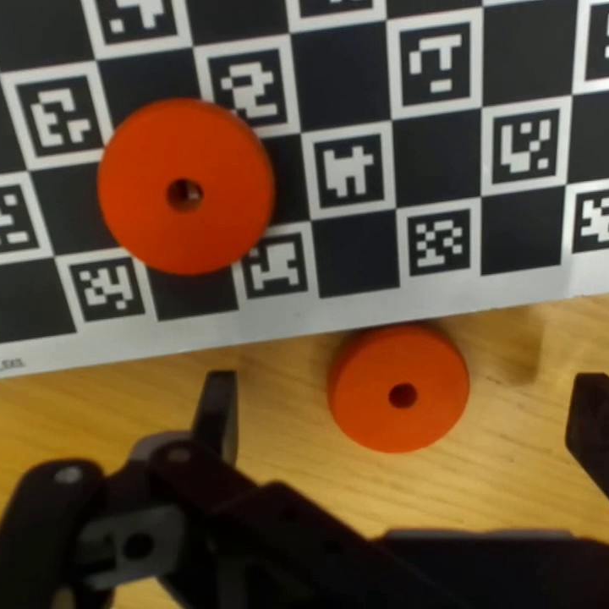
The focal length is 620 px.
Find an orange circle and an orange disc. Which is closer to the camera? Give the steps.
Orange circle: pixel (182, 140), depth ≈ 12.6 cm
Orange disc: pixel (400, 377), depth ≈ 16.0 cm
Comparison: 12.6 < 16.0
Closer to the camera: orange circle
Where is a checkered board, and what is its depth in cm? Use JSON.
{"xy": [472, 123], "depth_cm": 13.8}
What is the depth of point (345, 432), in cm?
16.5
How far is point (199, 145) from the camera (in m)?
0.126
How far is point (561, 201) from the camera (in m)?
0.147
